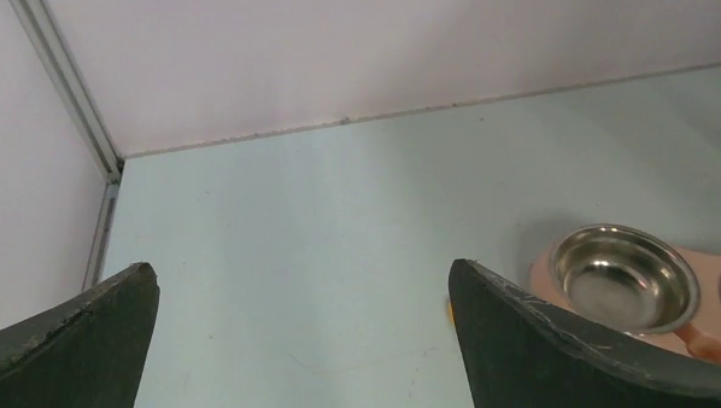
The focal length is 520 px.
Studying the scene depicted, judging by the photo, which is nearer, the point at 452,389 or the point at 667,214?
the point at 452,389

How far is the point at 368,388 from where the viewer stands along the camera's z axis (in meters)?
0.516

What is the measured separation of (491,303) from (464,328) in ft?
0.068

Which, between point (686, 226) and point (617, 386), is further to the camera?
point (686, 226)

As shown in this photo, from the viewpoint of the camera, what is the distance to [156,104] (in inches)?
29.29

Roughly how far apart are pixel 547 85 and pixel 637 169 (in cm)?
21.3

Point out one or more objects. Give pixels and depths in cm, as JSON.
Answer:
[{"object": "feeder", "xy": [703, 339], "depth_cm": 49.7}]

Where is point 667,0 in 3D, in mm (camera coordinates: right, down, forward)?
(441, -295, 800)

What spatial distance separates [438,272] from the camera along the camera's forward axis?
612mm

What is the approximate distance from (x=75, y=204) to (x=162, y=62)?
23.1cm

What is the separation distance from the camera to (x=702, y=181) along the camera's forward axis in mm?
700

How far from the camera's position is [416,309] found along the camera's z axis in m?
0.578

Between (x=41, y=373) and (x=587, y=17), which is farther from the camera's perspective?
(x=587, y=17)

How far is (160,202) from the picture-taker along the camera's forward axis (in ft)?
2.313

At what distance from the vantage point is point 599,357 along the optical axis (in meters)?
0.083

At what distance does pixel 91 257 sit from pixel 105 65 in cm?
26.7

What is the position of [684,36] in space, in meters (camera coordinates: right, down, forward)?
(0.492, -0.256, 0.848)

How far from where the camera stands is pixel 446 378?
52.2 cm
